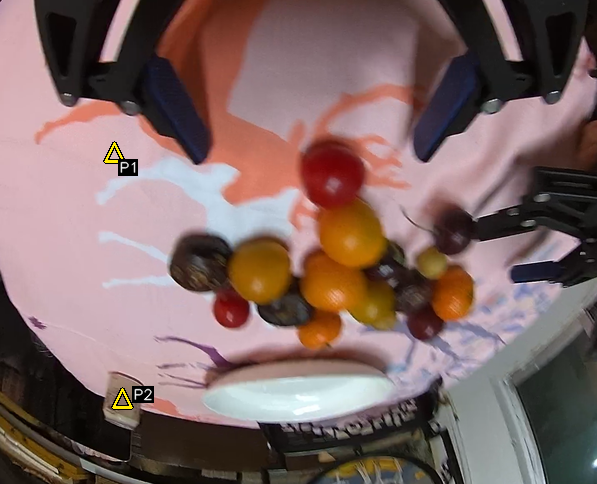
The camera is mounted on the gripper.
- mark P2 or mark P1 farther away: mark P2
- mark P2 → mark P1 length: 384 millimeters
